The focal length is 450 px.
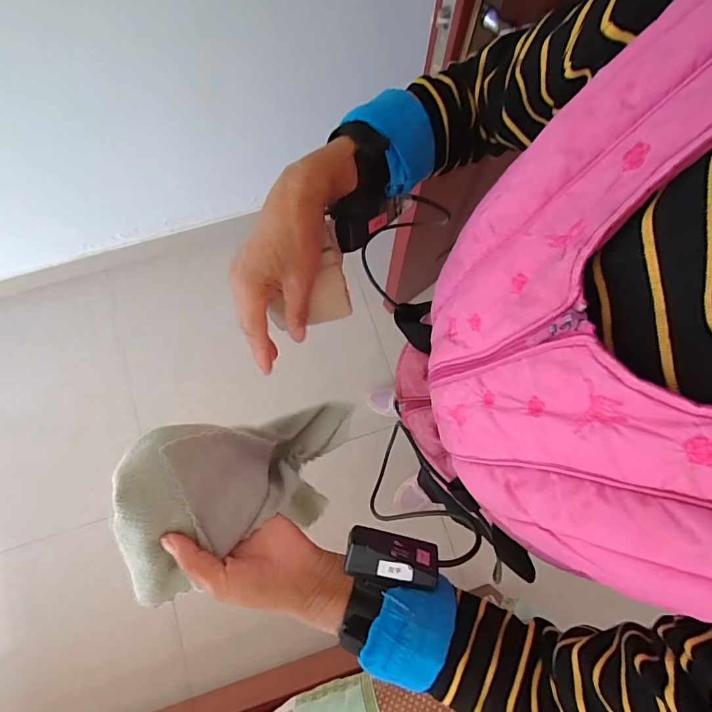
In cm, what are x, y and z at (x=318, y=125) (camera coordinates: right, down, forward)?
(-11.2, -68.5, 133.9)

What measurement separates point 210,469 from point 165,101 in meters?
1.056

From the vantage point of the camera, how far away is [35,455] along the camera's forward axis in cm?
167.9

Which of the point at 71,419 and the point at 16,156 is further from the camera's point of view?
the point at 71,419

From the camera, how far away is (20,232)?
1.244 m

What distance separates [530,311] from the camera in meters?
0.238

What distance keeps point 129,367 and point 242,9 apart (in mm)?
971

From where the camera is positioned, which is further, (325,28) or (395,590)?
(325,28)

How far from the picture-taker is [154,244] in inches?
57.25

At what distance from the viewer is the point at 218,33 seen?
97.1 cm

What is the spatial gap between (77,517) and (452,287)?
146.5 cm

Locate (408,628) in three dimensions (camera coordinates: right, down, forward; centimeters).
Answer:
(3.7, 19.3, 31.9)

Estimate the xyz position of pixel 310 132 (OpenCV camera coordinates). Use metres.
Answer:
(-0.136, -0.668, 1.348)

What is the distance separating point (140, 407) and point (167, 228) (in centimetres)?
56.8

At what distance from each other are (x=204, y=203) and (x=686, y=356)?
144.1 centimetres

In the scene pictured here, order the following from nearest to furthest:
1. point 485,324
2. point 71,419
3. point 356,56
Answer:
point 485,324 < point 356,56 < point 71,419

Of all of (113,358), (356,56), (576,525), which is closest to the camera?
(576,525)

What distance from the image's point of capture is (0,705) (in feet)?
4.572

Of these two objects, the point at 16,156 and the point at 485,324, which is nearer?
the point at 485,324

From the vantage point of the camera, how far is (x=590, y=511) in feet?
0.690

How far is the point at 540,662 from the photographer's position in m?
0.312

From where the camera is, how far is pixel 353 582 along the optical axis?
0.348m

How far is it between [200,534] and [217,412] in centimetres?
113.3
